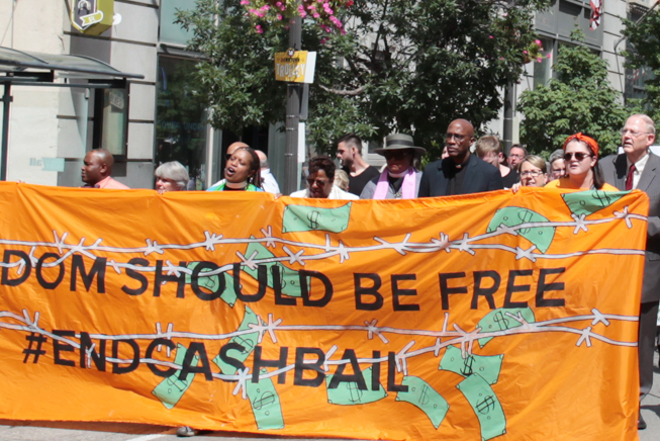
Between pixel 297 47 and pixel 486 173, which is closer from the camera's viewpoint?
pixel 486 173

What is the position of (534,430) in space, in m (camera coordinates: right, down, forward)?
(1.18, 1.22, 6.78)

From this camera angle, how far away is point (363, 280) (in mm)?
7296

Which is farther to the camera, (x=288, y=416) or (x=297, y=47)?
(x=297, y=47)

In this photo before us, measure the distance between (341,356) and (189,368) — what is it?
3.22 ft

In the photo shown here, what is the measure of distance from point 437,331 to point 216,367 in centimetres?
142

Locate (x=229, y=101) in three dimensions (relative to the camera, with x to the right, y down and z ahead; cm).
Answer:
(-139, -165, 1643)

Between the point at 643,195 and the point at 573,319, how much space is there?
836 millimetres

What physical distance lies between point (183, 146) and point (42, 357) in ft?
38.0

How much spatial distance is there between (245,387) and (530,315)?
6.01ft

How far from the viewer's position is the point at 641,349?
775cm

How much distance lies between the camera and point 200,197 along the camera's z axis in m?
7.55

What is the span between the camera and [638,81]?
3647 cm

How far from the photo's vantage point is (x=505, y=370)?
22.6 feet

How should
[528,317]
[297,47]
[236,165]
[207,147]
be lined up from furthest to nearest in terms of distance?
1. [207,147]
2. [297,47]
3. [236,165]
4. [528,317]

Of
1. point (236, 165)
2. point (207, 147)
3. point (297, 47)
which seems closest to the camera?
point (236, 165)

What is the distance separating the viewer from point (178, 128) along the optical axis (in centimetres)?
1900

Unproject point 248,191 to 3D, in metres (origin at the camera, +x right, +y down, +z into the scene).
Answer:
(-0.53, -0.19, 7.62)

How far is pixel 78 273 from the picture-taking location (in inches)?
304

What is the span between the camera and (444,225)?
718cm

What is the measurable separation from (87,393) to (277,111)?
31.4 ft

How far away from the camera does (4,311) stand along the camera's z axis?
782 centimetres
